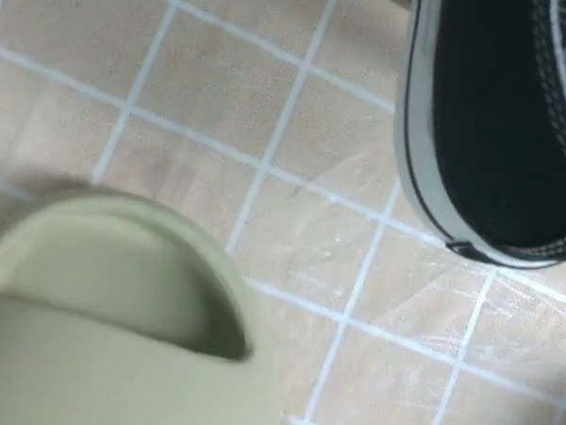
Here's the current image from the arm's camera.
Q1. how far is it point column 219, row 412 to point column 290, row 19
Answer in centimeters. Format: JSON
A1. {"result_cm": 13.8}

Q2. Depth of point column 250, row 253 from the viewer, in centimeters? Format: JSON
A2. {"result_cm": 29.8}

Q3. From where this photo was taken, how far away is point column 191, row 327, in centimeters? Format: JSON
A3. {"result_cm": 27.5}

